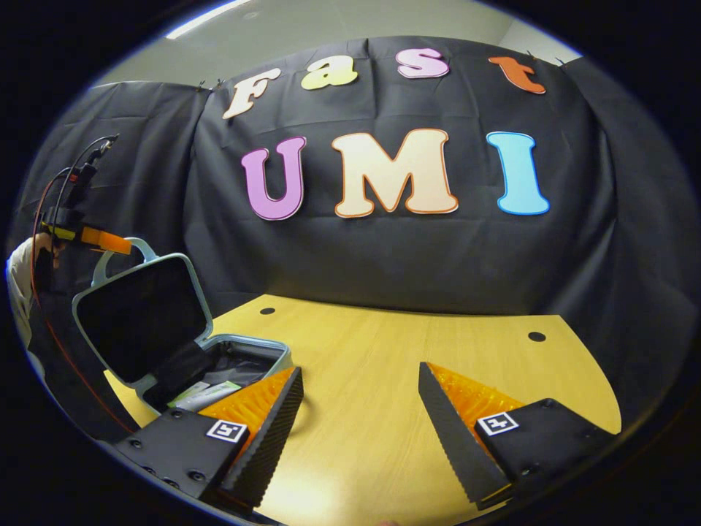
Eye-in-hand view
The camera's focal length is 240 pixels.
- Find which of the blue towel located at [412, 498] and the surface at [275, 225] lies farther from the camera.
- not found
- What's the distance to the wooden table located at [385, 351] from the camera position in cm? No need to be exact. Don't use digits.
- fifty-three centimetres
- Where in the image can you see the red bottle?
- not in frame
